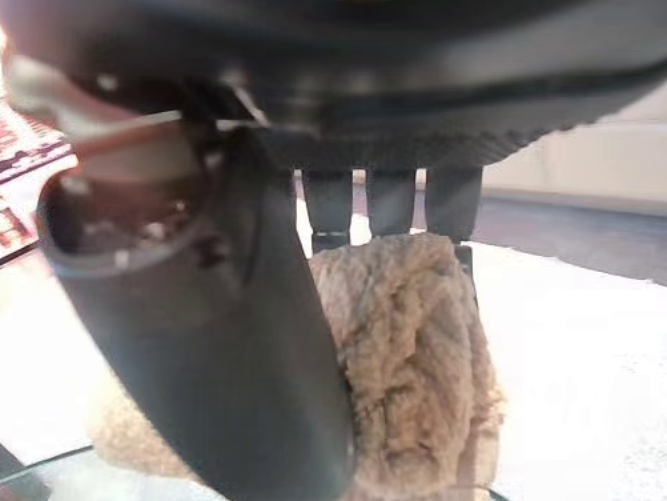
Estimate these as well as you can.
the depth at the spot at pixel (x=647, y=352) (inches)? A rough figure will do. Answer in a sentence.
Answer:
The estimated depth of the spot at pixel (x=647, y=352) from the camera is 21 inches.
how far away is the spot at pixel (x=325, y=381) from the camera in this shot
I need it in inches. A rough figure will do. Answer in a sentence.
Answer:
The distance between the lens and the spot at pixel (x=325, y=381) is 3 inches.
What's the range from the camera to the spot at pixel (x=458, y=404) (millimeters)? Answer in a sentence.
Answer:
In camera coordinates, the spot at pixel (x=458, y=404) has a depth of 75 millimeters.
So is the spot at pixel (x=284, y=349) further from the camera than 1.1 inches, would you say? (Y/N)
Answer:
Y
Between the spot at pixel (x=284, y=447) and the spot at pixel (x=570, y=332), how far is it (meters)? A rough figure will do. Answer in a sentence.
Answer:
Between the spot at pixel (x=570, y=332) and the spot at pixel (x=284, y=447), the distance is 0.67 meters.
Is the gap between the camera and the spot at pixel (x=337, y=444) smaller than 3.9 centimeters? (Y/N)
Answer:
N
